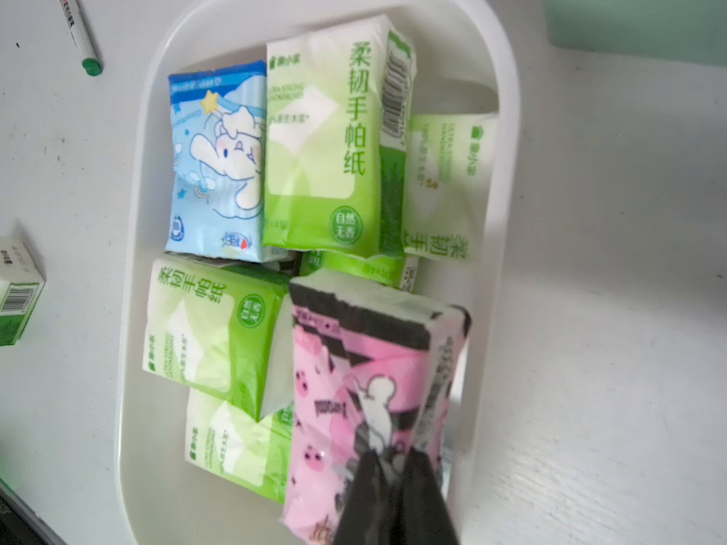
* **measured distance the green packet located at (340, 73) to the pink tissue packet located at (379, 340):** 9 centimeters
* **grip width for the green packet located at (340, 73):** 5 centimeters
* **deeper of the pink tissue packet located at (379, 340) and the blue packet located at (216, 98):** the blue packet
